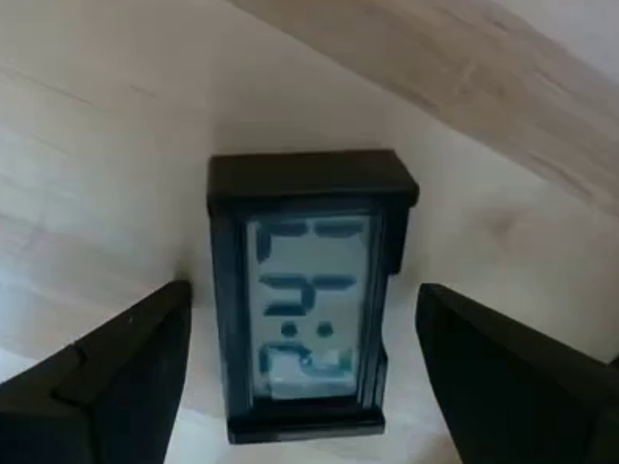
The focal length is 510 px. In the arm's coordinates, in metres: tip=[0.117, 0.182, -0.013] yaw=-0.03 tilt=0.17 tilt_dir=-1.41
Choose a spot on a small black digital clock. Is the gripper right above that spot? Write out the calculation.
Small black digital clock: pixel (307, 301)
Going straight down, the gripper lands at: (305, 302)
Gap right in the image ≈ -0.001 m
Gap up in the image ≈ 0.007 m
Image right, in the arm's axes = (cos(yaw), sin(yaw)) = (cos(-0.03), sin(-0.03)) = (1.000, -0.030)
Image up, in the arm's axes = (-sin(yaw), cos(yaw)) = (0.030, 1.000)
Move = gap right · image right + gap up · image up = -0.001 · (1.000, -0.030) + 0.007 · (0.030, 1.000) = (-0.001, 0.007) m
Goal = tip + move = (0.117, 0.182) + (-0.001, 0.007) = (0.116, 0.189) m
Distance to move = √((-0.001)² + 0.007²) = 0.007 m
Lined up (within 0.02 m)? 0.007 < 0.02, so yes
